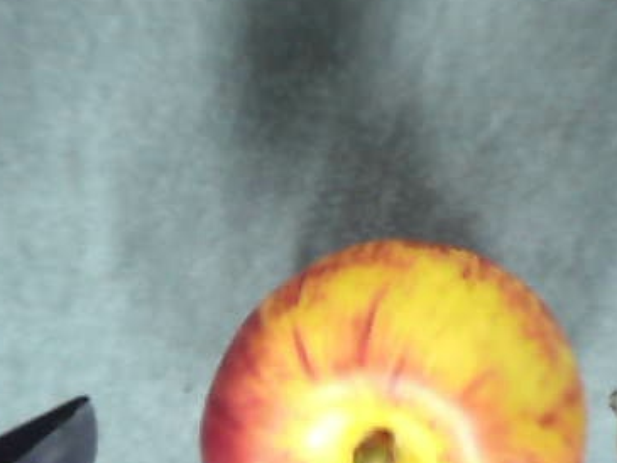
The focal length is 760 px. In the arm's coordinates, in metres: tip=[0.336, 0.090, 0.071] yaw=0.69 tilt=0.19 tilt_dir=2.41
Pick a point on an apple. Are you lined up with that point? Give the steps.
Apple: pixel (393, 436)
Spot straight below the gripper: (367, 416)
Error right in the picture: about 0.004 m
Error up in the picture: about 0.000 m
Picture right, in the arm's axes = (cos(yaw), sin(yaw)) = (cos(0.69), sin(0.69)) = (0.771, 0.637)
Picture up, in the arm's axes = (-sin(yaw), cos(yaw)) = (-0.637, 0.771)
Move = error right * picture right + error up * picture up = 0.004 * (0.771, 0.637) + 0.000 * (-0.637, 0.771) = (0.003, 0.003) m
Goal = tip + move = (0.336, 0.090) + (0.003, 0.003) = (0.339, 0.093) m
Length of the move = sqrt(0.003^2 + 0.003^2) = 0.004 m
Lined up (within 0.02 m)? 0.004 < 0.02, so yes
